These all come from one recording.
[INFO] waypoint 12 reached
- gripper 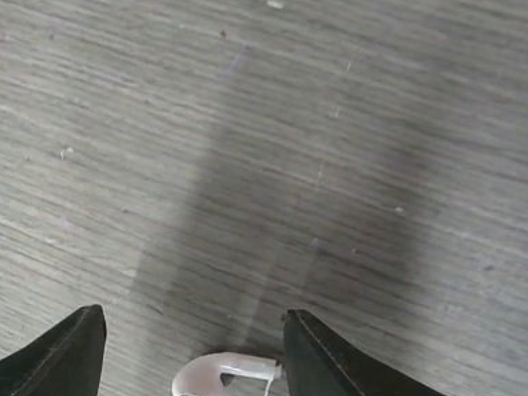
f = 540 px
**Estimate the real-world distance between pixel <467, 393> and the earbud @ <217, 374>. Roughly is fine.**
Around 70 millimetres

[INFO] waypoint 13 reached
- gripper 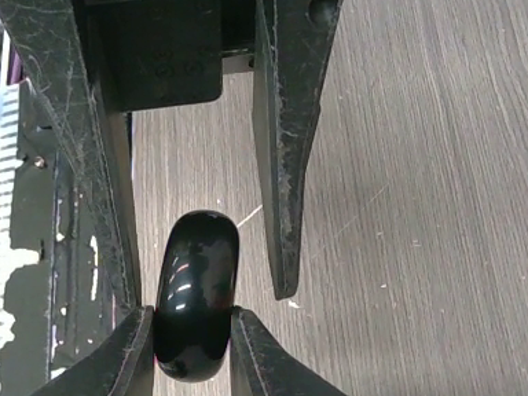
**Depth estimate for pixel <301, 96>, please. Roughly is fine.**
Around 145 millimetres

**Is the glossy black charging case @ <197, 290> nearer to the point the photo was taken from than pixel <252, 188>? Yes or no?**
Yes

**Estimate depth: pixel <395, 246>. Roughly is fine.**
Around 351 millimetres

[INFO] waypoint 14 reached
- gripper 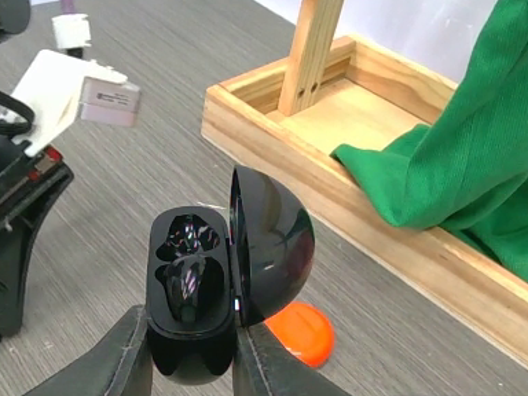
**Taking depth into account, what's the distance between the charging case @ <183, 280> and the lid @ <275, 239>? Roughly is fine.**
Around 22 millimetres

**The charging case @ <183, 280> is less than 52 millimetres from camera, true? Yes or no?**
No

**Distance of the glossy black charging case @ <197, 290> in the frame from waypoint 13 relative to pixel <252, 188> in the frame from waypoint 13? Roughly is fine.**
Around 254 millimetres

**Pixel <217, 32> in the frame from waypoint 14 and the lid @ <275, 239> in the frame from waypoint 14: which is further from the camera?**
Pixel <217, 32> in the frame from waypoint 14

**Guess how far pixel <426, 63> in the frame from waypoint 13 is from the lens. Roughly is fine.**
Around 394 millimetres

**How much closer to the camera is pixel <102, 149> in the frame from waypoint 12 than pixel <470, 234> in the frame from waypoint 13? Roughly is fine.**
180 millimetres

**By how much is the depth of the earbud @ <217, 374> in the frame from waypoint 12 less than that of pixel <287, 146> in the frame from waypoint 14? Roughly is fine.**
306 millimetres

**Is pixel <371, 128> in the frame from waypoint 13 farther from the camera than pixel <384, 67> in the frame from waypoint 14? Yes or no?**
No

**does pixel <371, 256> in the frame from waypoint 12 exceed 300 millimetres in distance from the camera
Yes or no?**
No

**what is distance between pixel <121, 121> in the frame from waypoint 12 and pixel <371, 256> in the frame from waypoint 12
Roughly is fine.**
Around 83 millimetres

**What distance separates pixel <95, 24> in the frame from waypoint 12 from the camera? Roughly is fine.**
Around 162 millimetres

